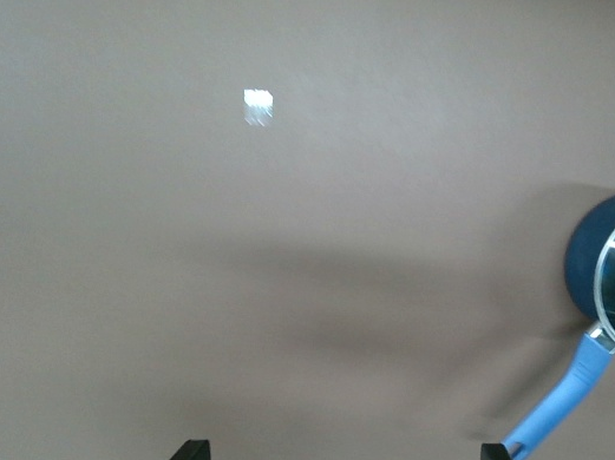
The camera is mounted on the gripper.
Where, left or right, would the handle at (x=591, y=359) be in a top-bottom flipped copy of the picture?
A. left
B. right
B
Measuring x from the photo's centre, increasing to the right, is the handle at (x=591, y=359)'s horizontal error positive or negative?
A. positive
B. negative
A
